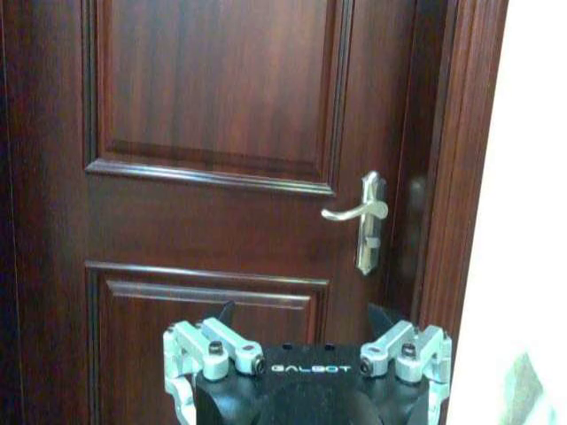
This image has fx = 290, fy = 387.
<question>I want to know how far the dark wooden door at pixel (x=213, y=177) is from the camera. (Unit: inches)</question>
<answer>About 17.5 inches.</answer>
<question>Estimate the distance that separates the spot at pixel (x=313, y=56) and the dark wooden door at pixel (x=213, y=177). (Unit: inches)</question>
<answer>About 8.1 inches.</answer>
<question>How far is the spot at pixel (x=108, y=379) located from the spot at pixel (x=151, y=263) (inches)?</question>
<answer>About 6.7 inches.</answer>
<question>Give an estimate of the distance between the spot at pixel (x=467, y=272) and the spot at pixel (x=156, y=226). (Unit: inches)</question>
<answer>About 17.6 inches.</answer>
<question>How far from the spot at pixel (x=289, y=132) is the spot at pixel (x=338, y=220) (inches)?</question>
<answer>About 5.0 inches.</answer>
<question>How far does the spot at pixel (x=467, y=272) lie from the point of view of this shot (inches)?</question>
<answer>About 14.8 inches.</answer>
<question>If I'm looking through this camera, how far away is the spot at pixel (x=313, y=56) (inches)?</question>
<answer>About 17.1 inches.</answer>
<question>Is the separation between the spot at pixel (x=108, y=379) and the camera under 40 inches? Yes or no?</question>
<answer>Yes.</answer>
